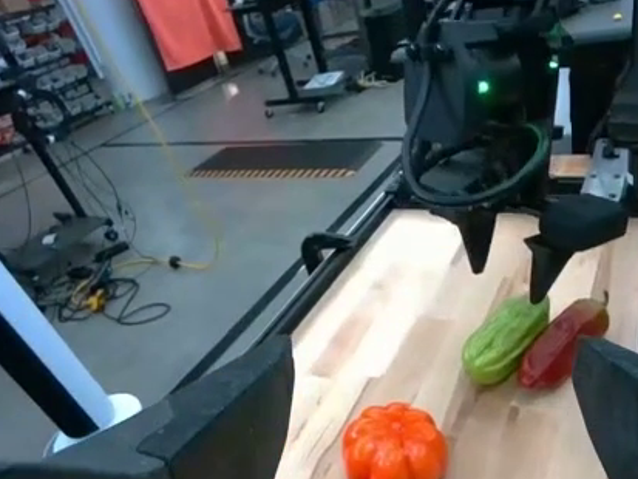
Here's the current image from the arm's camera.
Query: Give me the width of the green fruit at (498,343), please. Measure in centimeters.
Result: I'd estimate 4.3 cm.
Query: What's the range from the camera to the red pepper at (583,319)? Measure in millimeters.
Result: The depth is 463 mm.
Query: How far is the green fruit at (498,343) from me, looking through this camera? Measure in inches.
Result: I'd say 17.7 in.
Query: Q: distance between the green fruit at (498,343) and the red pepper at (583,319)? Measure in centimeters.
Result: 8.6 cm
